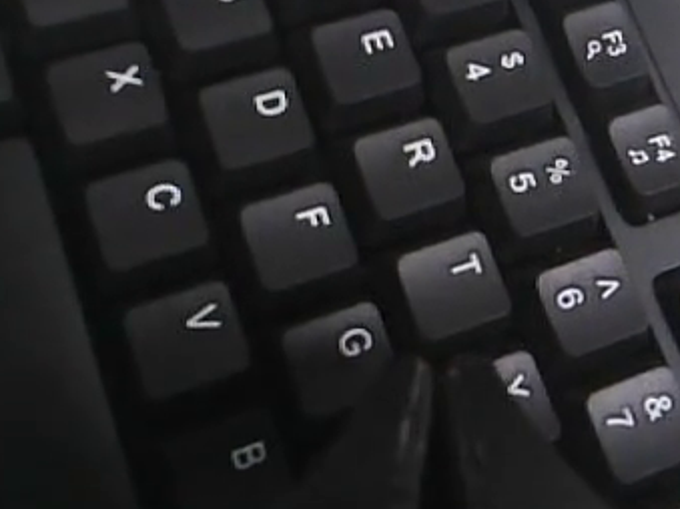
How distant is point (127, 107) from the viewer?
0.14 m

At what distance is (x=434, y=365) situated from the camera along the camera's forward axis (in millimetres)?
140

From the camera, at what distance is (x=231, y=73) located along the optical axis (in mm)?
147

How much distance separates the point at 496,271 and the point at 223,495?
48 mm

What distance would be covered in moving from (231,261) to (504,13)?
58 millimetres

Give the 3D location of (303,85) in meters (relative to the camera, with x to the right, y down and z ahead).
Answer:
(-0.005, -0.026, 0.148)

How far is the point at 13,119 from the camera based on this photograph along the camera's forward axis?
0.467 feet

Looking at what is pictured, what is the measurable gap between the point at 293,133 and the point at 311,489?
0.230 ft

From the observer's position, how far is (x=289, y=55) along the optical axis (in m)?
0.15

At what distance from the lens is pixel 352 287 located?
141 millimetres

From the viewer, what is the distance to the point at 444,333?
13.9cm

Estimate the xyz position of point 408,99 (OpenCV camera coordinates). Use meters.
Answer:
(0.010, -0.024, 0.148)

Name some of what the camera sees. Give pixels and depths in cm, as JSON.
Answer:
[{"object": "keyboard", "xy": [263, 105], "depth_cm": 14.5}]

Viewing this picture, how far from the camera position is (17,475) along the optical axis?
0.13 m

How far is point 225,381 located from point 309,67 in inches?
1.89
